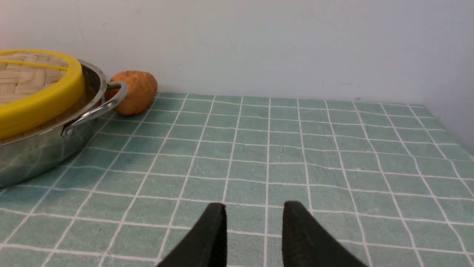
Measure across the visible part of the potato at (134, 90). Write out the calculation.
True span ≈ 5.9 cm
Endpoints: (132, 70), (138, 113)
Span in pixels = √((138 - 132)² + (113 - 70)²) = 43 px
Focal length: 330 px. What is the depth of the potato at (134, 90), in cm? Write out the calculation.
Depth = focal length · true span / span in pixels = 330 · 5.9 / 43 = 45.3 cm
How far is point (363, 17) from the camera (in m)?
0.450
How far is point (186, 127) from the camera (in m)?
0.449
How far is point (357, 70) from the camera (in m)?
0.496
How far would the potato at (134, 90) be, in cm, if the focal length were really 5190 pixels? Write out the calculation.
Depth = focal length · true span / span in pixels = 5190 · 5.9 / 43 = 712.1 cm
